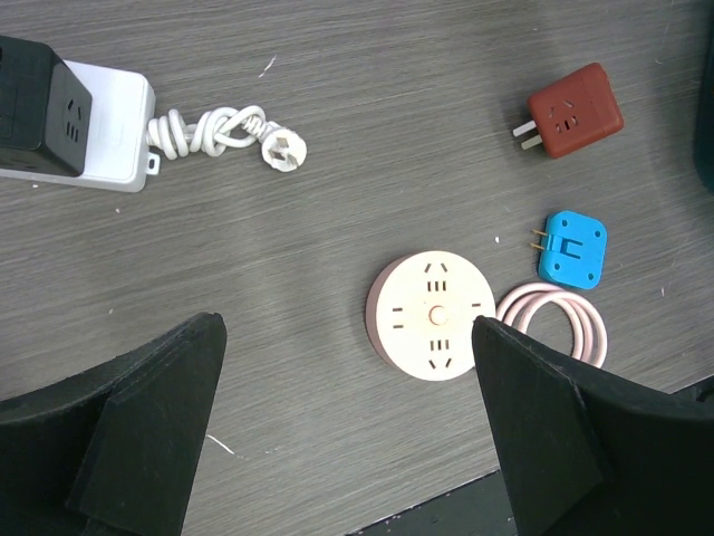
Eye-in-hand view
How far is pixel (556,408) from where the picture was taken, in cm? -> 8.9 cm
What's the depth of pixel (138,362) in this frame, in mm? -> 98 mm
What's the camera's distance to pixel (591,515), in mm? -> 79 mm
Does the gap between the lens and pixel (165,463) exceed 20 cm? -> No
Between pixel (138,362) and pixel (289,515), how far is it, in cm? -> 28.5 cm
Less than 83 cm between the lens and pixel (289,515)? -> Yes
